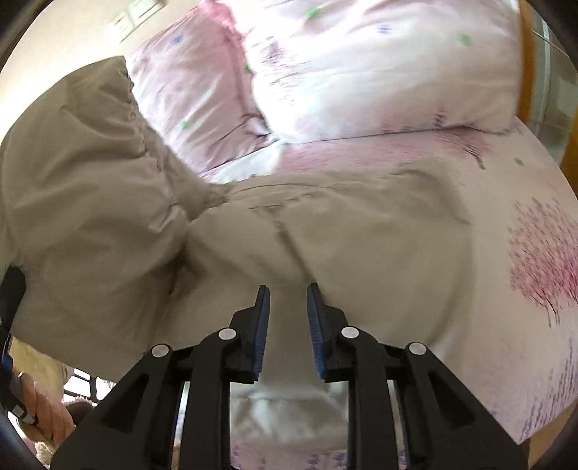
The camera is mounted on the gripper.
Input: How far away from the viewer does the surface at (176, 139) sit? Measure in mm.
Output: 402 mm
Input: Which lies at the greater depth: the surface at (226, 117) or the surface at (354, 51)?
Output: The surface at (226, 117)
Input: Taking 170 mm as the threshold, is the surface at (171, 122) beyond it from the camera?
Output: Yes
Input: The surface at (336, 115) — depth? Measure in mm.
Output: 329 mm
Input: Which is at less depth: the surface at (231, 98) or the surface at (385, 74)?
Output: The surface at (385, 74)
Input: How far is the surface at (171, 122) to the surface at (231, 98)? Measure in mm.
Output: 141 mm
